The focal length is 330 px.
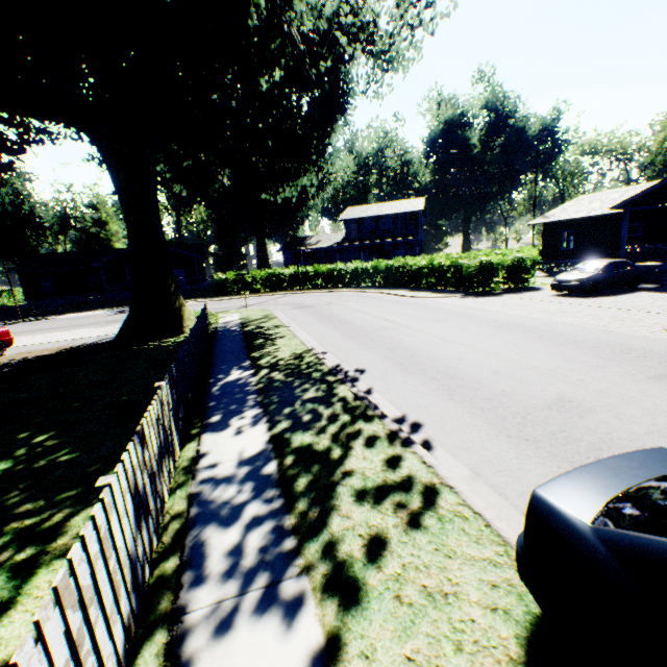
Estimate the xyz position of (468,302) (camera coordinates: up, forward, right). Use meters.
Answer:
(1.64, 17.75, 7.18)

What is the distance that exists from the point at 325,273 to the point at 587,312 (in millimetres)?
24401

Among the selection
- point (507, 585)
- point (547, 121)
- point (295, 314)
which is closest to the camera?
point (507, 585)

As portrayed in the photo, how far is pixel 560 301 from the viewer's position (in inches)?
632

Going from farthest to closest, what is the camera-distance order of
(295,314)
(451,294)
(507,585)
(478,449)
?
1. (451,294)
2. (295,314)
3. (478,449)
4. (507,585)

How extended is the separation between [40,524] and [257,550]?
119 inches

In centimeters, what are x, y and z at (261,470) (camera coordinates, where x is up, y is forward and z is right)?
(-196, 477, -104)

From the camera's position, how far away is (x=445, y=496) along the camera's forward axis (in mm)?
3955

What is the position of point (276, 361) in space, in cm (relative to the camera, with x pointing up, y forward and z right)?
(-83, 998, -170)

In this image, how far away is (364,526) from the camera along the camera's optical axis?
3.62m

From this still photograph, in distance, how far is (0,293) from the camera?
162 ft

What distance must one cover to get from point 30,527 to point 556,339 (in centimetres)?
1224

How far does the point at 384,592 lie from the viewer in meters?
2.90

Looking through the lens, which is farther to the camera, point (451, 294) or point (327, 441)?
point (451, 294)

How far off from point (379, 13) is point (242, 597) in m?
21.4

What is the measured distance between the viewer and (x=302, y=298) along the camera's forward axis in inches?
1043

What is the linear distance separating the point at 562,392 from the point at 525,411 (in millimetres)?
1236

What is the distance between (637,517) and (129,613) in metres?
3.78

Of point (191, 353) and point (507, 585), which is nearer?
point (507, 585)

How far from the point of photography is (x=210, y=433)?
598 centimetres

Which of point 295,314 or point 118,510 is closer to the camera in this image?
point 118,510

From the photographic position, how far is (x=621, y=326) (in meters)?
10.7

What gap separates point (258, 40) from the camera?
10.8 metres
